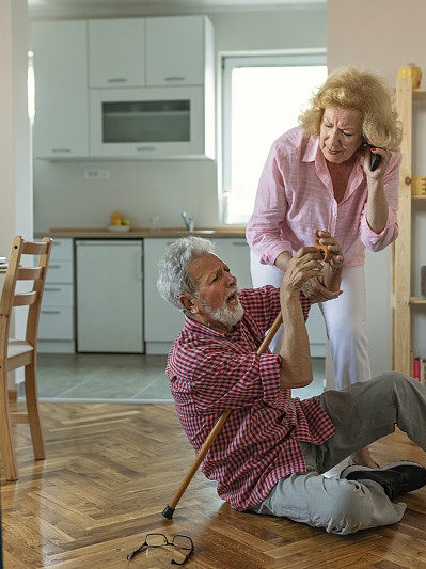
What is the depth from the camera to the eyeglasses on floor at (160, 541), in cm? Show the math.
Edge pixels: (134, 549), (193, 554)
Actual size across the view ≈ 16.3 cm
Apparent size = √((193 - 134)² + (554 - 549)²) = 59 px
Focal length ≈ 740 px
Depth = focal length · actual size / apparent size = 740 · 16.3 / 59 = 204.4 cm
